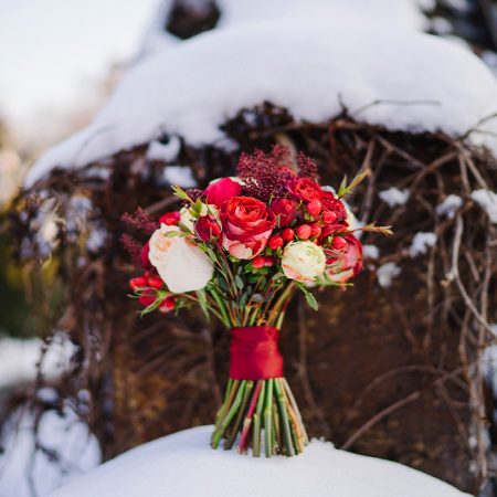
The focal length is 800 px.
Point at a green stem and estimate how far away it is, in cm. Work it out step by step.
Position in the image: (284, 420)
Opposite edges: (276, 380), (291, 455)
Apparent size = sqrt((291 - 276)**2 + (455 - 380)**2) = 76 px
Physical size ~ 8.4 cm
Depth = focal length * physical size / apparent size = 800 * 8.4 / 76 = 88.4 cm
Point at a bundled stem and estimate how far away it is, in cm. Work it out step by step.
Position in the image: (260, 419)
Opposite edges: (221, 408), (305, 432)
Apparent size = sqrt((305 - 221)**2 + (432 - 408)**2) = 87 px
Physical size ~ 9.7 cm
Depth = focal length * physical size / apparent size = 800 * 9.7 / 87 = 89.2 cm
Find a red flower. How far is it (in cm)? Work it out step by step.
Position in the image: (246, 226)
Opposite edges: (243, 257), (249, 197)
Apparent size = sqrt((249 - 243)**2 + (257 - 197)**2) = 60 px
Physical size ~ 6.1 cm
Depth = focal length * physical size / apparent size = 800 * 6.1 / 60 = 81.3 cm
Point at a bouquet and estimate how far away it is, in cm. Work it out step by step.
Position in the image: (253, 279)
Opposite edges: (242, 452), (260, 151)
Apparent size = sqrt((260 - 242)**2 + (452 - 151)**2) = 302 px
Physical size ~ 32.0 cm
Depth = focal length * physical size / apparent size = 800 * 32.0 / 302 = 84.8 cm
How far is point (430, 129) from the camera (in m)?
1.048
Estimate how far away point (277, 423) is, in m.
0.882
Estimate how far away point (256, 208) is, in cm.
80.2
